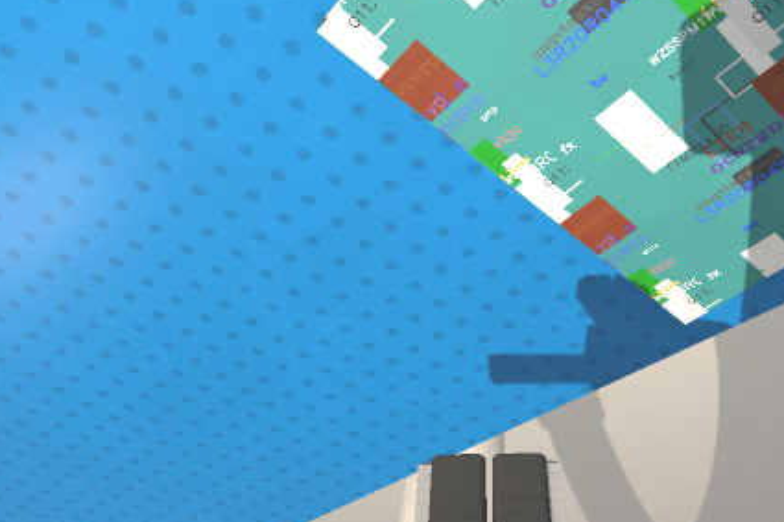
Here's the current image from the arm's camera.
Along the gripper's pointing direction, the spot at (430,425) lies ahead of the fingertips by 12.9 centimeters.
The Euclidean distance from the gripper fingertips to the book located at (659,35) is 13.0 centimeters.
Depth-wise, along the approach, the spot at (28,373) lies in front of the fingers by 13.6 centimeters.
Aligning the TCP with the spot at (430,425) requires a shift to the left.
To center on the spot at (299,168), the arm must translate left.
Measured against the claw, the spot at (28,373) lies left.
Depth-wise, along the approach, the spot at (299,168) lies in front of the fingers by 13.0 centimeters.
